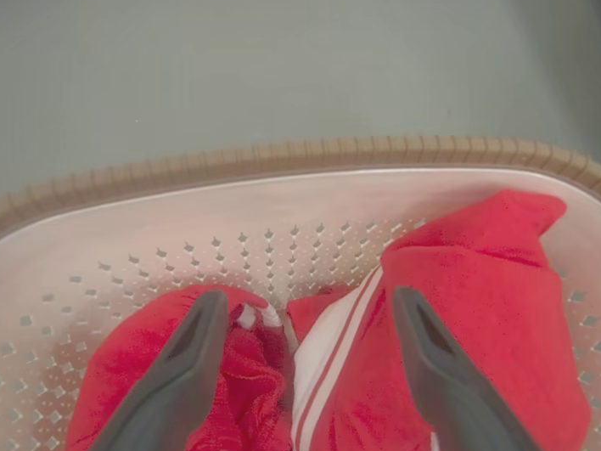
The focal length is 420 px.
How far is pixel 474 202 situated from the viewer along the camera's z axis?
17.5cm

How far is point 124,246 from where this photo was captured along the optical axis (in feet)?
0.615

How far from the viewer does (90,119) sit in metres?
0.356

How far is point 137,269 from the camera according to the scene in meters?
0.206

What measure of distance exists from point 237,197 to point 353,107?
235 millimetres

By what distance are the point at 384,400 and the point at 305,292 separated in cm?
10.4

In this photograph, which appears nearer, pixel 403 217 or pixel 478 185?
pixel 478 185

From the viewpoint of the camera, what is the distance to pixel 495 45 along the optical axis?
0.421 metres

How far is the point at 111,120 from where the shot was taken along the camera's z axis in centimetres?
35.6

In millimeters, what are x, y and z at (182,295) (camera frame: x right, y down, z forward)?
(-60, 36, 213)

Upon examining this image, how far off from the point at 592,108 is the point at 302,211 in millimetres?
365

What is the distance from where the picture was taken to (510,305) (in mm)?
149

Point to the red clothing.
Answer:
(505,319)

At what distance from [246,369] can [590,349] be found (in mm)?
166

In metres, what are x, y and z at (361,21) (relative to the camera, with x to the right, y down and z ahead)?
(0.061, -0.205, 0.423)

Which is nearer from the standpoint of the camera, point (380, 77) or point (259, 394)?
point (259, 394)

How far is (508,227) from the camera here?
0.160 m

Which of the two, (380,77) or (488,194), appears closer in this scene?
(488,194)
